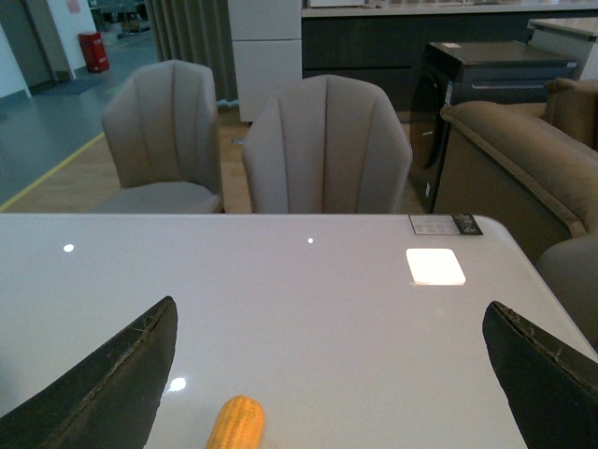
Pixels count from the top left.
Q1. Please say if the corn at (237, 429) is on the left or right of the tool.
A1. left

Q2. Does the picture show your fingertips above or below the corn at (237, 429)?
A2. above

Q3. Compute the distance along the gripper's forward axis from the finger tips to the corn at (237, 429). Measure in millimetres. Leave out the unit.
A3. 137

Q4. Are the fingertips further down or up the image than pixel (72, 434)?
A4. up

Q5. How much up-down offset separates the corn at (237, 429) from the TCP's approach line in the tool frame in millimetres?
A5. down: 279

